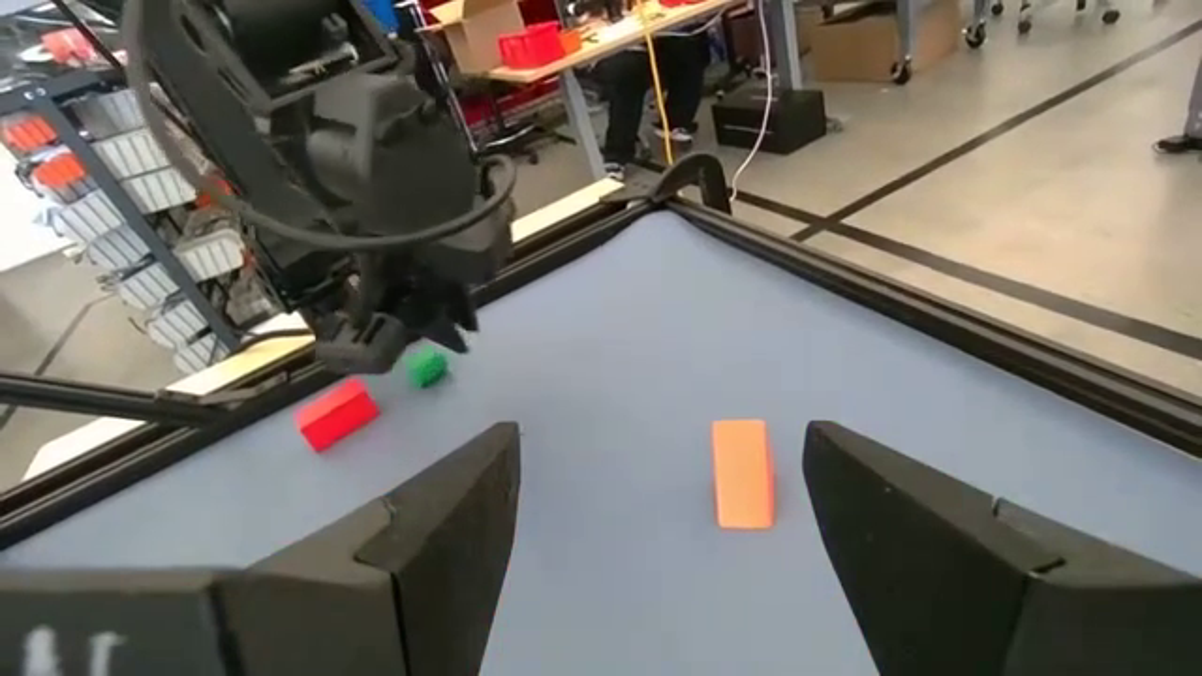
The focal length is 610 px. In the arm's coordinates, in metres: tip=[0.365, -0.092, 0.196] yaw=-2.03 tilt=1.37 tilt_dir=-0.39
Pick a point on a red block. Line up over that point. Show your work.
Red block: at (339, 414)
Going straight down, the gripper lands: below the image
Gap right in the image: about -0.290 m
Gap up in the image: about 0.300 m
Image right, in the arm's axes = (cos(yaw), sin(yaw)) = (cos(-2.03), sin(-2.03)) = (-0.443, -0.896)
Image up, in the arm's axes = (-sin(yaw), cos(yaw)) = (0.896, -0.443)
Move = gap right * image right + gap up * image up = -0.290 * (-0.443, -0.896) + 0.300 * (0.896, -0.443) = (0.397, 0.127) m
Goal = tip + move = (0.365, -0.092) + (0.397, 0.127) = (0.762, 0.035) m
Distance to move = sqrt(0.397^2 + 0.127^2) = 0.417 m
Already lined up (within 0.02 m)? 0.417 >= 0.02, so no
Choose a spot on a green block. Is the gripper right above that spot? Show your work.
Green block: at (425, 368)
Going straight down, the gripper lands: below the image
Gap right in the image: about -0.229 m
Gap up in the image: about 0.348 m
Image right, in the arm's axes = (cos(yaw), sin(yaw)) = (cos(-2.03), sin(-2.03)) = (-0.443, -0.896)
Image up, in the arm's axes = (-sin(yaw), cos(yaw)) = (0.896, -0.443)
Move = gap right * image right + gap up * image up = -0.229 * (-0.443, -0.896) + 0.348 * (0.896, -0.443) = (0.413, 0.051) m
Goal = tip + move = (0.365, -0.092) + (0.413, 0.051) = (0.778, -0.041) m
Distance to move = sqrt(0.413^2 + 0.051^2) = 0.416 m
Lined up (within 0.02 m)? 0.416 >= 0.02, so no
